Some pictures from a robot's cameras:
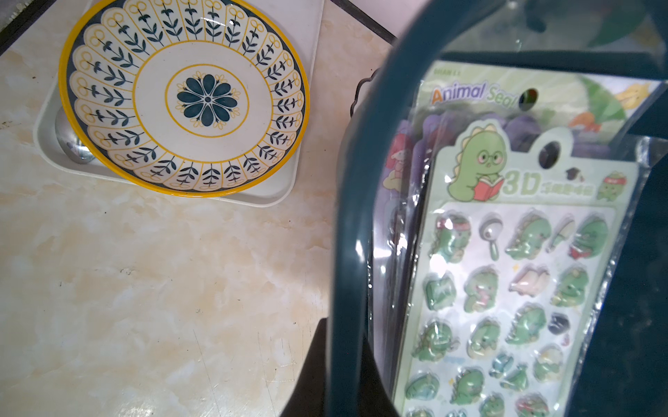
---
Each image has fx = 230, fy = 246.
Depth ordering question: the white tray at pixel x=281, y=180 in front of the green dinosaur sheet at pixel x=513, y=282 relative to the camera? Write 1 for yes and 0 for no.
0
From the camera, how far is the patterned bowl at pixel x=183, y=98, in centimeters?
24 centimeters.
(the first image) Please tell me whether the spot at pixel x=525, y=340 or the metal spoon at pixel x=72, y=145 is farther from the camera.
The metal spoon at pixel x=72, y=145.
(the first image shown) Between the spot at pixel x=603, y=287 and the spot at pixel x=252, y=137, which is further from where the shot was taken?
The spot at pixel x=252, y=137.
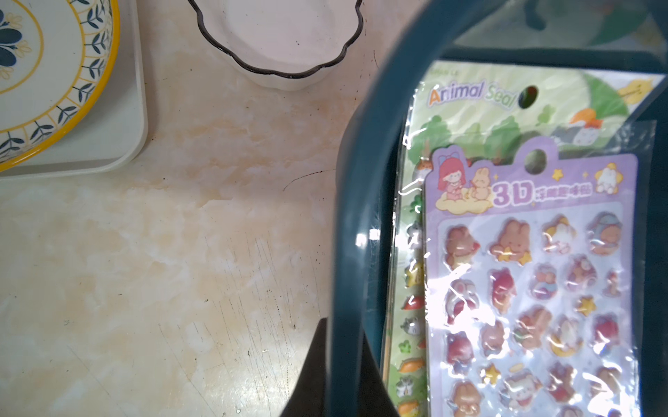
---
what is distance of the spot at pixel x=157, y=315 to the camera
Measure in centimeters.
18 centimeters.
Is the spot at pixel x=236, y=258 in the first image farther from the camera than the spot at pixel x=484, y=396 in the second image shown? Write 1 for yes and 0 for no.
1
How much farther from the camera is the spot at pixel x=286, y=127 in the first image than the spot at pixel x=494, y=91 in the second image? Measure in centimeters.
16 centimeters.
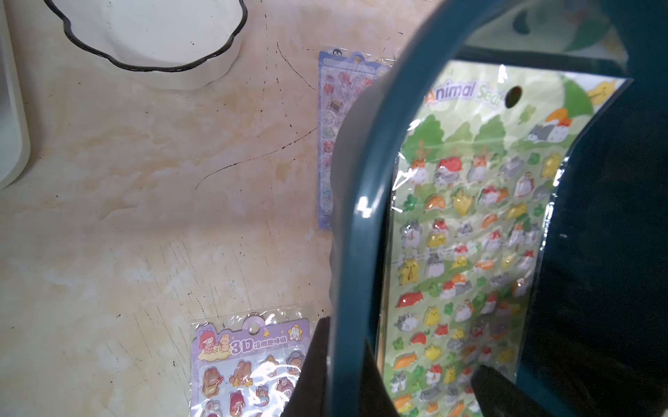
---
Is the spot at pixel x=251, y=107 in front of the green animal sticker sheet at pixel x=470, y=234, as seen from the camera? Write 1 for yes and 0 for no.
0
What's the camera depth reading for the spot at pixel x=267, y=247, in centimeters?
21 centimeters.
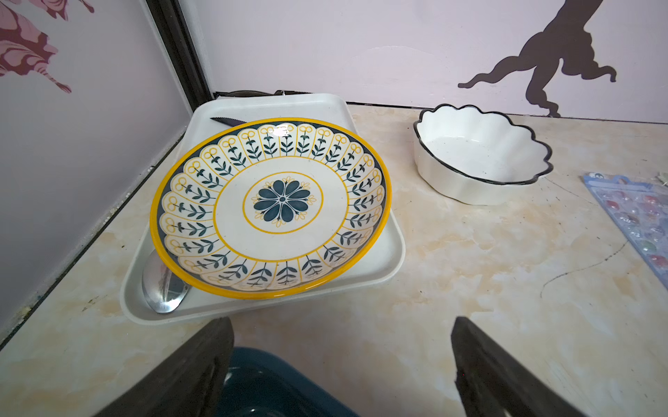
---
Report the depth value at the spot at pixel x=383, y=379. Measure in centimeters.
15 centimeters.
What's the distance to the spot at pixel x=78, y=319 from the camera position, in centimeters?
16 centimeters.
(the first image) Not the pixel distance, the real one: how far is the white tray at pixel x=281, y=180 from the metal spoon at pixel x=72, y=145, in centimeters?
18 centimeters.
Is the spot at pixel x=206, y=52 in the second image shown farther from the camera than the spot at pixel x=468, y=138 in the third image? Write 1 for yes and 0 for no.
1
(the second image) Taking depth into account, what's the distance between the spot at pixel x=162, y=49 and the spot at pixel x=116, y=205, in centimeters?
13 centimeters.
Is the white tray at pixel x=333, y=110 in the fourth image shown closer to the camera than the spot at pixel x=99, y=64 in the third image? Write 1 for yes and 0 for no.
0
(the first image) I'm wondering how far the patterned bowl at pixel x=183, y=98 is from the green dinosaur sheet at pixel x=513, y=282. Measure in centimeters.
30 centimeters.
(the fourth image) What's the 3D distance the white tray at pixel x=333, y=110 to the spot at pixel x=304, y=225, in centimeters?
22 centimeters.
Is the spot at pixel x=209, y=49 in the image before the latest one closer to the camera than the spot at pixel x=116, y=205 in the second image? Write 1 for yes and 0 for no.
0
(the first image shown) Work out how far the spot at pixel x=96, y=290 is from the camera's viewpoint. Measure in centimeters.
20 centimeters.
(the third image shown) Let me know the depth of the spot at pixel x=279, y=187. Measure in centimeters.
22 centimeters.
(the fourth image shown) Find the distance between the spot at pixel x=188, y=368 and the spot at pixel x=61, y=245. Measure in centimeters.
30 centimeters.
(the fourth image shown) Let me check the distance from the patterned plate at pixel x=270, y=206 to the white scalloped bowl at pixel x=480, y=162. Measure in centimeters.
25 centimeters.
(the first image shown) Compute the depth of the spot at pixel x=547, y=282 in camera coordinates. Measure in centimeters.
10 centimeters.
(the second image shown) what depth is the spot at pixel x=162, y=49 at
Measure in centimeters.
20 centimeters.
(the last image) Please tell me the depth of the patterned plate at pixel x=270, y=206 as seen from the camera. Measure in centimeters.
22 centimeters.
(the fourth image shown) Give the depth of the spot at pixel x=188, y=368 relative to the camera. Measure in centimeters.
7 centimeters.
